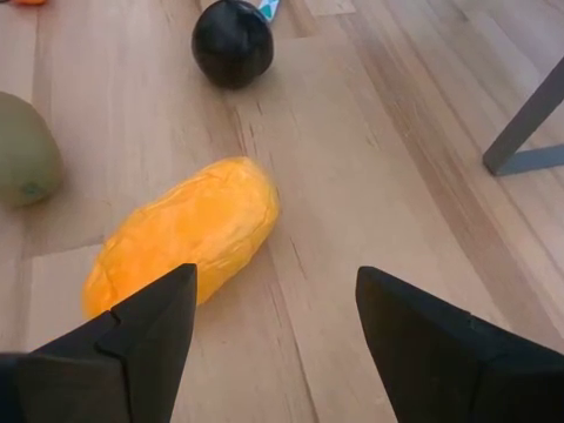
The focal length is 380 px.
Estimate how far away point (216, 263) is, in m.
0.17
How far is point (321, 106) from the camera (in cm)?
27.7
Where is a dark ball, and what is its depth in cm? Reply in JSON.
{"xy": [230, 41], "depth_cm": 25.0}
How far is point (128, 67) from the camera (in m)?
0.29
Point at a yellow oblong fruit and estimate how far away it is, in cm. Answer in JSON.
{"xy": [187, 229], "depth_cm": 17.1}
